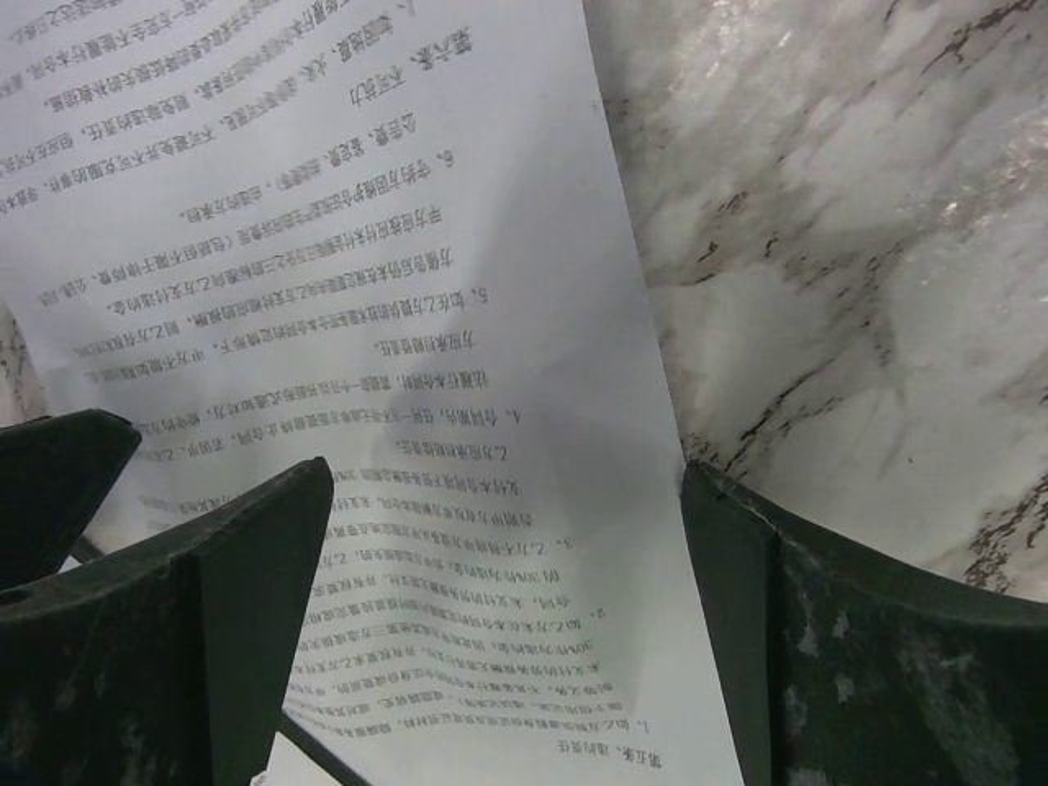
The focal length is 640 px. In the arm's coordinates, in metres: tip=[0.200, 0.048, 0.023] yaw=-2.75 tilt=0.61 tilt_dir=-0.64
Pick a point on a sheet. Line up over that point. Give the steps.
Sheet: at (325, 228)
Going straight down, the gripper lands at: (526, 455)
Gap right in the picture ≈ -0.052 m
Gap up in the picture ≈ 0.056 m
Picture right, in the arm's axes = (cos(yaw), sin(yaw)) = (cos(-2.75), sin(-2.75)) = (-0.924, -0.382)
Picture up, in the arm's axes = (-sin(yaw), cos(yaw)) = (0.382, -0.924)
Move = gap right · picture right + gap up · picture up = -0.052 · (-0.924, -0.382) + 0.056 · (0.382, -0.924) = (0.069, -0.032) m
Target = tip + move = (0.200, 0.048) + (0.069, -0.032) = (0.269, 0.016) m
Length of the move = √(0.069² + (-0.032)²) = 0.076 m
Lined up before the move (within 0.02 m)? 0.076 ≥ 0.02, so no
